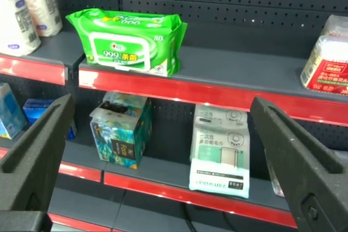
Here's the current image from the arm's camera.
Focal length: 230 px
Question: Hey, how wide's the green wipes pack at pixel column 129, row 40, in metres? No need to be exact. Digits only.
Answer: 0.11

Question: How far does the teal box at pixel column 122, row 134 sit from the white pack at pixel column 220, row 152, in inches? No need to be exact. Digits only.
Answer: 12

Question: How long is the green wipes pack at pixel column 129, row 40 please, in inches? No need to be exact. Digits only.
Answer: 7

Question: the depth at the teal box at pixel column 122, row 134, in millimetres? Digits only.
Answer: 640

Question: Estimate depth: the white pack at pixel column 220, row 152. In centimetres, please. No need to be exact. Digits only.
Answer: 70

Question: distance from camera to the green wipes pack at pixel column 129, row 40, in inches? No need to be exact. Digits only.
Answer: 16

